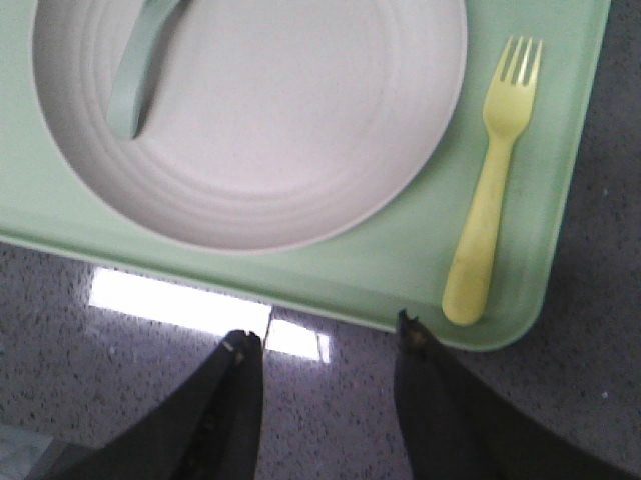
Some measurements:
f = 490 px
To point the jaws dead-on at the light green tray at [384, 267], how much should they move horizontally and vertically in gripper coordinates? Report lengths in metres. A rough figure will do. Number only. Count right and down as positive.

[0.03, 0.05]

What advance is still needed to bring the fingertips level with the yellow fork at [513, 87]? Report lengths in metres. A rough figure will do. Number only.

0.19

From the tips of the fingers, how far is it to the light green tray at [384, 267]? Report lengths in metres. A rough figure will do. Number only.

0.16

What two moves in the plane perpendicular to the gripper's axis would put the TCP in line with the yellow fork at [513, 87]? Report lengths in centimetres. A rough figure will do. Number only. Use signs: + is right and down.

[10, -5]

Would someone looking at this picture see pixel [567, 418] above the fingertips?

no

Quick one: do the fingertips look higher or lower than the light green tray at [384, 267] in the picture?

lower

